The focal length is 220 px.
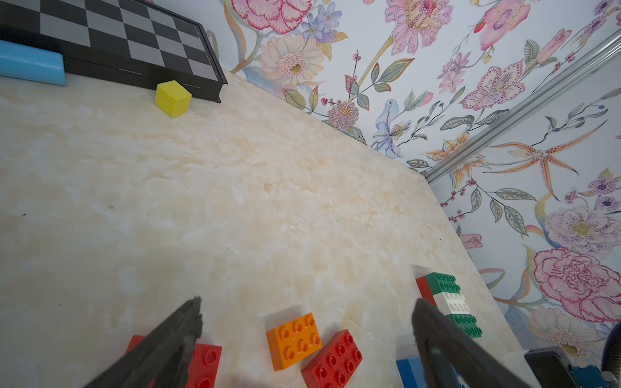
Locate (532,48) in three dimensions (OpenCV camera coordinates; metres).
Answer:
(0.554, -0.324, 0.535)

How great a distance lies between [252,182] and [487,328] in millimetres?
563

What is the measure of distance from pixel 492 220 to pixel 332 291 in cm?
65.3

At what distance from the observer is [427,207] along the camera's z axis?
648mm

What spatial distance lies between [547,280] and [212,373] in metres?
0.78

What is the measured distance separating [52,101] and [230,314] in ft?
0.90

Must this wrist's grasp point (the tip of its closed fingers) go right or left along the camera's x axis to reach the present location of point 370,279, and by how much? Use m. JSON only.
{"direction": "right", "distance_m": 0.099}

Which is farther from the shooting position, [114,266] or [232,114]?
[232,114]

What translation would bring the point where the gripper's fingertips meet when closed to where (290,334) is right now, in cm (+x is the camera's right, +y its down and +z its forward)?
(-1.7, 8.0, 11.3)

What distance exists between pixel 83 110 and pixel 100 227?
0.14m

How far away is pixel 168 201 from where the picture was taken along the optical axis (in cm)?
23.6

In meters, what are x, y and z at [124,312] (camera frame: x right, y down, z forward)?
(-0.143, 0.090, 0.169)

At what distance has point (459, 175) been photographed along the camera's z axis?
773 mm

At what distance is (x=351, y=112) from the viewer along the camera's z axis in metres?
0.60

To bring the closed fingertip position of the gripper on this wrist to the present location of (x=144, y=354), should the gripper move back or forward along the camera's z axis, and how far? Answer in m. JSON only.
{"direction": "back", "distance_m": 0.030}

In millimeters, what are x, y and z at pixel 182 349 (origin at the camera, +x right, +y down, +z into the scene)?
(-48, 58, 83)

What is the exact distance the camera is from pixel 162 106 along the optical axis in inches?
11.51

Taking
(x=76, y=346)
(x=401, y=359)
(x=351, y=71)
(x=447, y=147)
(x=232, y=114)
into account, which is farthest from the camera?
(x=447, y=147)

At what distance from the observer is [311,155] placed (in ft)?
1.47

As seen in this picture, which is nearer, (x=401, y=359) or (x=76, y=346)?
(x=76, y=346)

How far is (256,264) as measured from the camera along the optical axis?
252 millimetres

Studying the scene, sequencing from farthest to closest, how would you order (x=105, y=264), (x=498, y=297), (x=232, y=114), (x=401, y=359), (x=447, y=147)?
1. (x=447, y=147)
2. (x=498, y=297)
3. (x=232, y=114)
4. (x=401, y=359)
5. (x=105, y=264)

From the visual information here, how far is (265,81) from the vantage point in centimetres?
50.3

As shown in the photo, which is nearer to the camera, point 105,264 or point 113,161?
point 105,264

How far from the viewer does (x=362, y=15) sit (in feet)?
1.42

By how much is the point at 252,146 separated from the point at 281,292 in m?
0.22

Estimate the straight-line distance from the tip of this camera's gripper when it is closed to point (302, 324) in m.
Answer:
0.15
